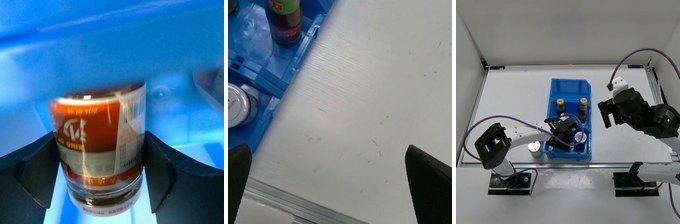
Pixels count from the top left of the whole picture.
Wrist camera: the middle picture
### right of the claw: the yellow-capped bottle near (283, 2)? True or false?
False.

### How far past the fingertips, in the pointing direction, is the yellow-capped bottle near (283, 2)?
218 mm.

